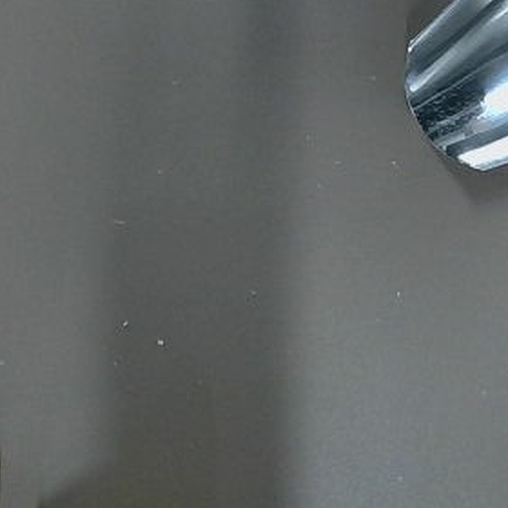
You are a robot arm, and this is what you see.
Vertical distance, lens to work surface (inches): 16.1
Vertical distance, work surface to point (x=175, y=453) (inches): 0.0
